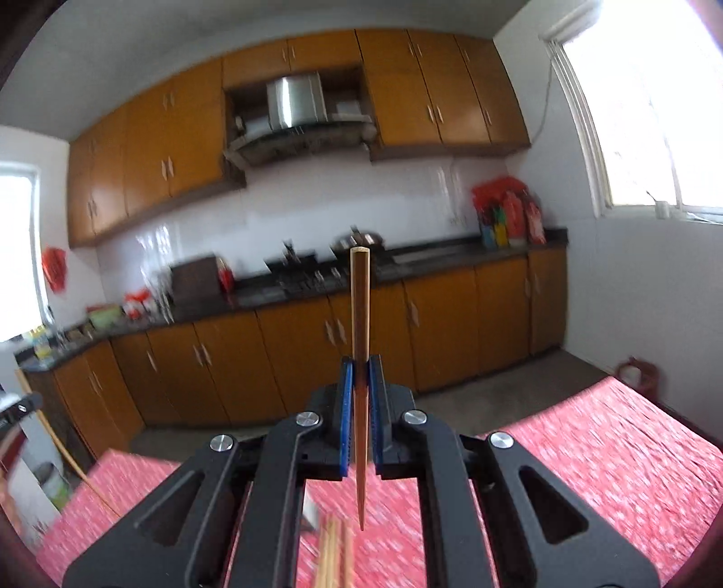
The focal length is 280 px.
How far is pixel column 498, row 215 from me, looking through this camera? A rough figure will do. Reply in plain English. The range from the camera to pixel column 498, row 215 is 1.8 m.
Given pixel column 426, row 214 and pixel column 411, row 350, return the one farther from the camera. Reply in plain English. Between pixel column 426, row 214 and pixel column 411, row 350, the object deeper in the scene is pixel column 426, row 214.
the camera and pixel column 412, row 97 more than 0.76 m apart? Yes.
In this photo, does pixel column 276, row 291 lie less than 3 m from the point the shot was taken from? Yes.
What's the z-distance of pixel column 591, row 315 from the camera? A rough figure will do. Reply in plain English. In this image, the depth of pixel column 591, row 315 is roughly 1.3 m.
Along the viewing direction, how far away is pixel column 321, row 142? A rough figure will do. Reply in plain English. The range from the camera to pixel column 321, row 142 is 1.5 m.
